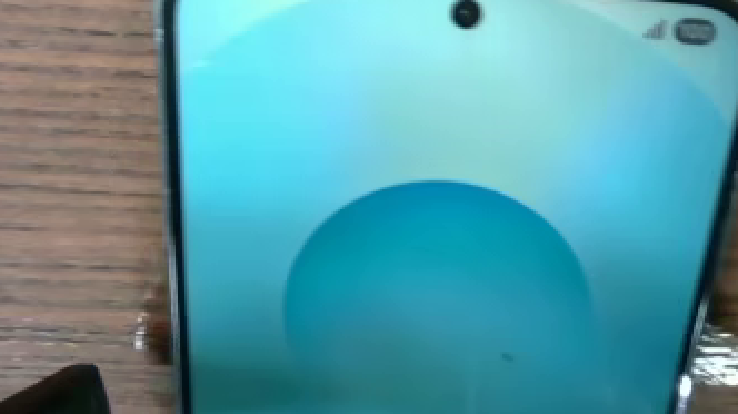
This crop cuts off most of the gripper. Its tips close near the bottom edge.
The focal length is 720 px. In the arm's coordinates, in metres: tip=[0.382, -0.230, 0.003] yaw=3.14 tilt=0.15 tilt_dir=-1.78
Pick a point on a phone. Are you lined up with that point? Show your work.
Phone: pixel (454, 192)
Spot straight below the gripper: (458, 385)
Error right in the image ≈ -0.001 m
Error up in the image ≈ 0.029 m
Image right, in the arm's axes = (cos(yaw), sin(yaw)) = (cos(3.14), sin(3.14)) = (-1.000, 0.002)
Image up, in the arm's axes = (-sin(yaw), cos(yaw)) = (-0.002, -1.000)
Move = error right · image right + error up · image up = -0.001 · (-1.000, 0.002) + 0.029 · (-0.002, -1.000) = (0.001, -0.029) m
New position = tip + move = (0.382, -0.230) + (0.001, -0.029) = (0.383, -0.259) m
Length of the move = √(0.001² + (-0.029)²) = 0.029 m
Lined up (within 0.02 m)? 0.029 ≥ 0.02, so no
